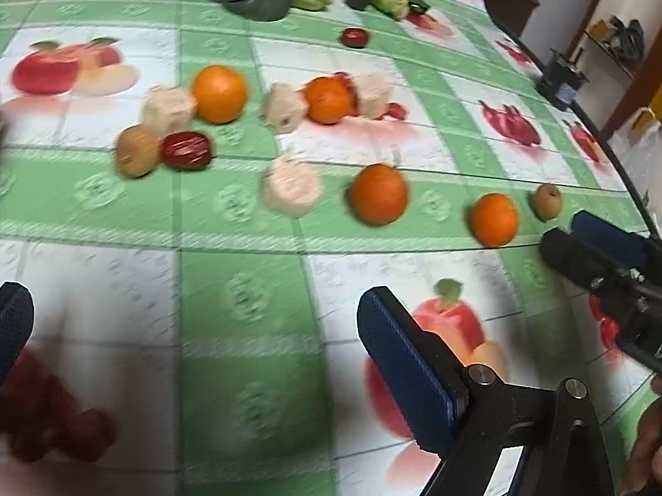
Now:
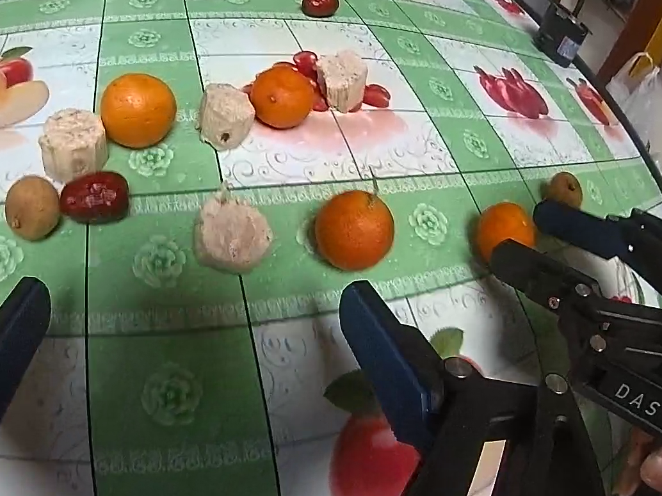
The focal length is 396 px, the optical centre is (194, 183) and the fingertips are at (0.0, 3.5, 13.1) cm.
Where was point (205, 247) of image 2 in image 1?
[272, 191]
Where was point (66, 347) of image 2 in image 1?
[160, 256]
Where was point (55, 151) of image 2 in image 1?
[156, 113]
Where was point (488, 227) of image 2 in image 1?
[482, 215]
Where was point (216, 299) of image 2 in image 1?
[278, 233]
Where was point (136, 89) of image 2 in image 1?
[222, 76]
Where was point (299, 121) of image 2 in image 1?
[338, 121]
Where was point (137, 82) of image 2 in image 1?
[223, 71]
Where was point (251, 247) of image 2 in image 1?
[307, 194]
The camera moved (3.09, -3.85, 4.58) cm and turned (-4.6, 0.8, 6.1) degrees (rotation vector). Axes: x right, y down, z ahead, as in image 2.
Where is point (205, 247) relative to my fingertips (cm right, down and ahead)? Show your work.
In image 1: (272, 191)
Lens distortion: small
With the camera's turn undone = (272, 191) rotated by (4.6, -0.8, -6.1) degrees = (265, 151)
Disparity in y = 151 - 247 = -96 px
Pixels from centre = 151 - 183 = -32 px
Depth = (focal length * move down - pixels from centre * move ahead) / disparity = (396 * (-3.85) - (-32) * 4.58) / (-96) = (-1524.6 - (-146.56)) / (-96) = -1378.04 / (-96) = 14.4 cm
Right of the camera = (x - centre x) * depth / focal length = (205 - 194) * 14.4 / 396 = 0.4 cm
Down from the camera = (y - centre y) * depth / focal length = (247 - 183) * 14.4 / 396 = 2.3 cm
From the fingertips = (right, down, depth) - fingertips = (0.4, 2.3, 14.4) - (0.0, 3.5, 13.1) = (0.4, -1.2, 1.3) cm
Would closing now pinch that exact spot? no
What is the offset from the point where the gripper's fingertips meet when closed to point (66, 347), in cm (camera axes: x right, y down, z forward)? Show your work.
In image 1: (160, 256)
Lens distortion: too large to triangulate
Depth by eye ~ 12.6 cm
Right of the camera ~ -4.5 cm
Down from the camera ~ 5.8 cm
From the fingertips = (right, down, depth) - fingertips = (-4.5, 5.8, 12.6) - (0.0, 3.5, 13.1) = (-4.5, 2.3, -0.5) cm
Would closing now pinch that exact spot? no
